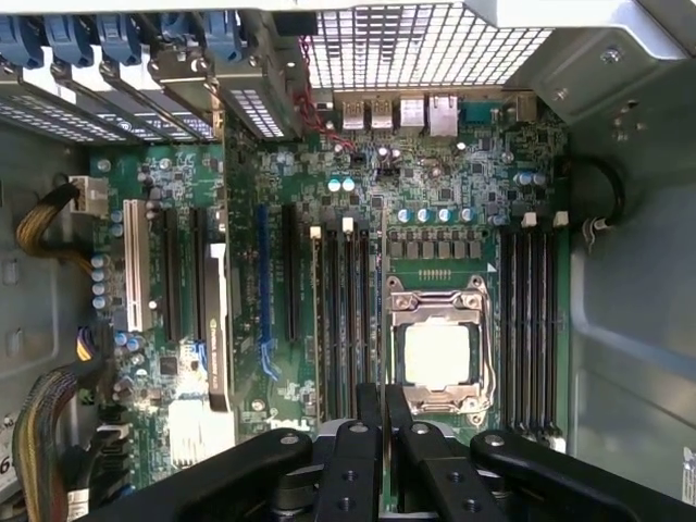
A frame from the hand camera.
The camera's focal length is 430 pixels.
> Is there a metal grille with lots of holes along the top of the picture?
Yes, there is a perforated metal grille along the top.
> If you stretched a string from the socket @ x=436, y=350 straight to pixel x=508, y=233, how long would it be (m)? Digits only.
0.091
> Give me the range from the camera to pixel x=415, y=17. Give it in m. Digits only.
0.167
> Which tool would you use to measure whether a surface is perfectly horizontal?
A spirit level
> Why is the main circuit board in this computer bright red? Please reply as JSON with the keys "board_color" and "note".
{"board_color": "green", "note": "The circuit board is green, not bright red."}
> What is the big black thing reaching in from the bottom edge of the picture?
A robot gripper
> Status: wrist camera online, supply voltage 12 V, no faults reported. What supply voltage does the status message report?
The reported supply voltage is 12 V.
